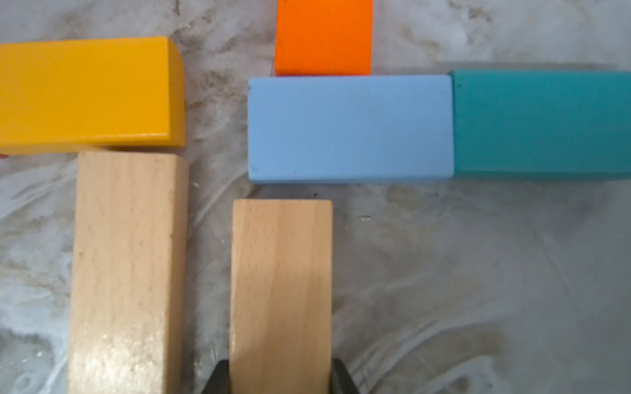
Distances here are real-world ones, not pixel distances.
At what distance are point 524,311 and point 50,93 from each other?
16.2 centimetres

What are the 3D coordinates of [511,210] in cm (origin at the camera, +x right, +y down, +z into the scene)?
(6.5, 0.5, 10.8)

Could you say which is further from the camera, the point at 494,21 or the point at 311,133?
the point at 494,21

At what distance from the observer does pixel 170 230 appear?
0.266 feet

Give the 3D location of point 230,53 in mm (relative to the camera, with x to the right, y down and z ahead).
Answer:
(-30, -46, 100)

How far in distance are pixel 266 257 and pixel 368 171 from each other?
3.7cm

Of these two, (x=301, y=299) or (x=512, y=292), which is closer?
(x=301, y=299)

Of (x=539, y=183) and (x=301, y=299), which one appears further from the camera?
(x=539, y=183)

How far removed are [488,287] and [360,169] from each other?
6.0 centimetres

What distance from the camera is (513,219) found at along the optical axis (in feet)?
0.355

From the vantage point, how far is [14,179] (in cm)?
8.9

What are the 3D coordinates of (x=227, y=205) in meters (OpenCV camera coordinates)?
(-0.030, 0.003, 0.097)

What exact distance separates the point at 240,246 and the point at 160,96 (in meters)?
0.047

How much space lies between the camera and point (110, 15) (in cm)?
9.6

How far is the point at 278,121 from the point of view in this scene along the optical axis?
8.5 centimetres

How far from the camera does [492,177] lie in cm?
9.9

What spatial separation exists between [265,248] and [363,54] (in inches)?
2.39

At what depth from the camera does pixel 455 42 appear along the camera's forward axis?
11.0 centimetres

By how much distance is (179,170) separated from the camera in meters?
0.085

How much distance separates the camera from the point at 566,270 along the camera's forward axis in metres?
0.109
